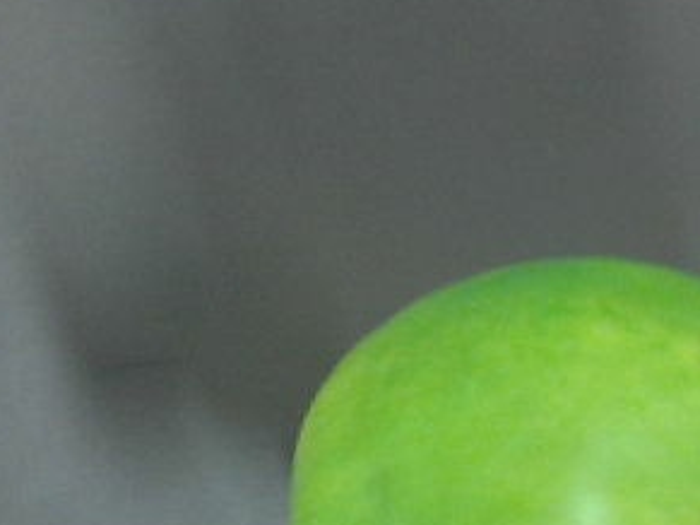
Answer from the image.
Which is the far one, the spot at (674, 355) or the spot at (453, 203)? The spot at (453, 203).
need distance the spot at (535, 302) to the spot at (330, 323)
Roughly is fine. Roughly 3 inches.
Tell which is farther away: the spot at (330, 323) or the spot at (535, 302). The spot at (330, 323).
Pick the farther one: the spot at (446, 502) or the spot at (116, 242). The spot at (116, 242).
the camera and the spot at (364, 420) less than 10 inches apart? Yes.
